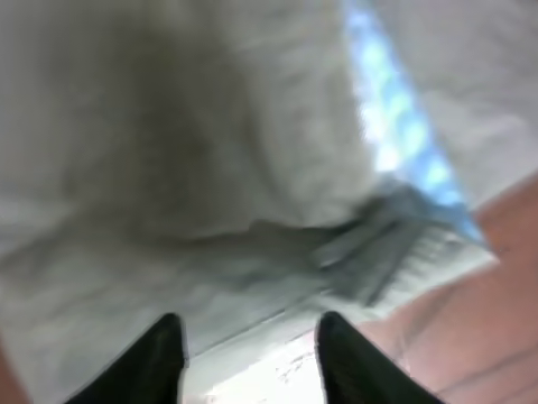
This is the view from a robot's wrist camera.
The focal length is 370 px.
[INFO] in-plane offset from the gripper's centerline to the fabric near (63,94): Left: 0.10 m / up: 0.04 m.
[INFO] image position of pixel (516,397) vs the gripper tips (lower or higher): Lower.
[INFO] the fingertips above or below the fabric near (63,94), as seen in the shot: Below.
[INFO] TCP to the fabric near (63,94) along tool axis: 0.13 m.
